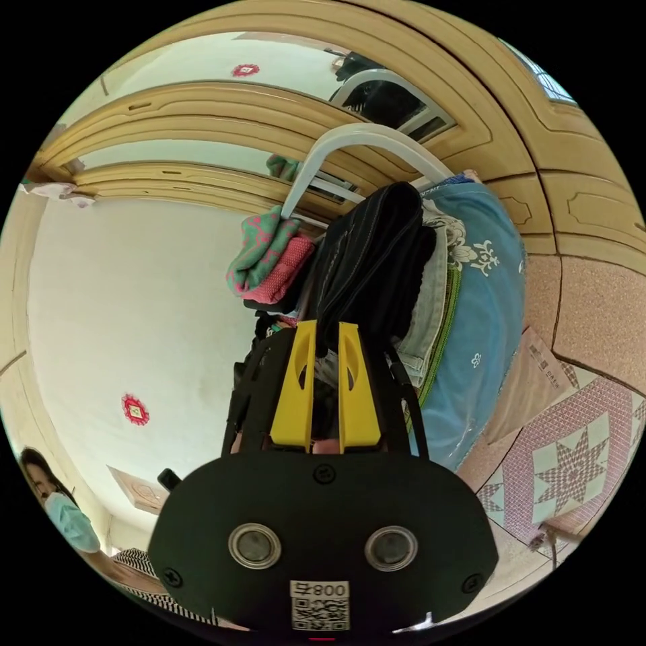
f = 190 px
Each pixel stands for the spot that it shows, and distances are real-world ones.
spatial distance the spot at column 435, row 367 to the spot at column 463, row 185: 0.246 meters
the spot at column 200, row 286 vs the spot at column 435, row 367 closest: The spot at column 435, row 367
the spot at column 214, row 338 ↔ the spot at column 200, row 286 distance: 0.264 meters
